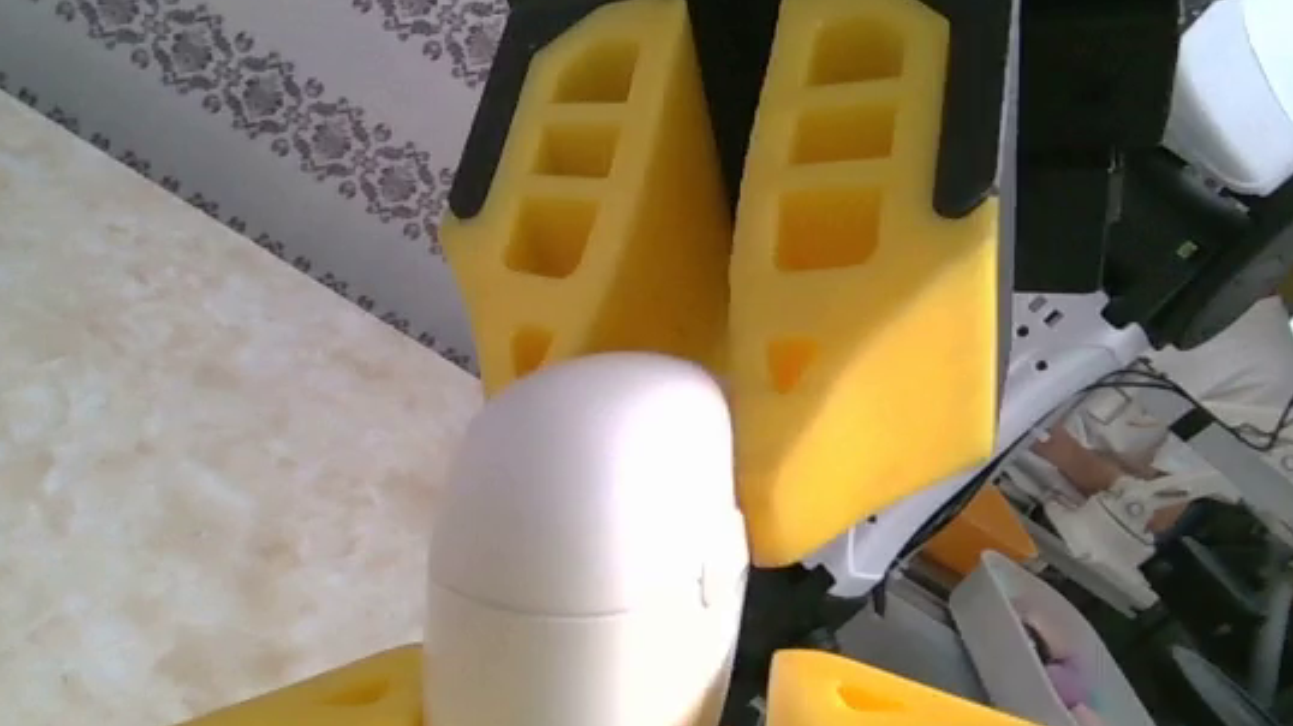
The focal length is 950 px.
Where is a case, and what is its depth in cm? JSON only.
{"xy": [578, 631], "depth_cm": 7.0}
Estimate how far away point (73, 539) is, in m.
0.416
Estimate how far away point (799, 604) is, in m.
0.477
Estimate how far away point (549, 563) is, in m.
0.070
